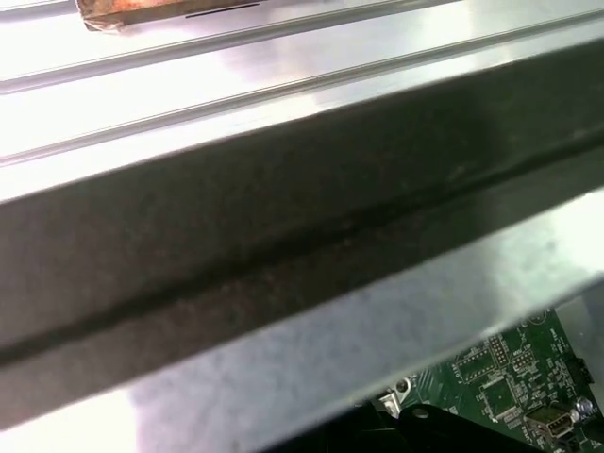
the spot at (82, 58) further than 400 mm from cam No.
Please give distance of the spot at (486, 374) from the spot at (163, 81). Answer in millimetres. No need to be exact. Roughly 227 mm.
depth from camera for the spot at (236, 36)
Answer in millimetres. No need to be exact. Roughly 216 mm.
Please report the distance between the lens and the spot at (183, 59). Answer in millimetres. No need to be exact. Roughly 207 mm.
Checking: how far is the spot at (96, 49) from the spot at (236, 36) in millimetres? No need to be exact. Roughly 76 mm.
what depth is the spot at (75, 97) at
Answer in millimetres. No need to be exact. Roughly 191 mm.
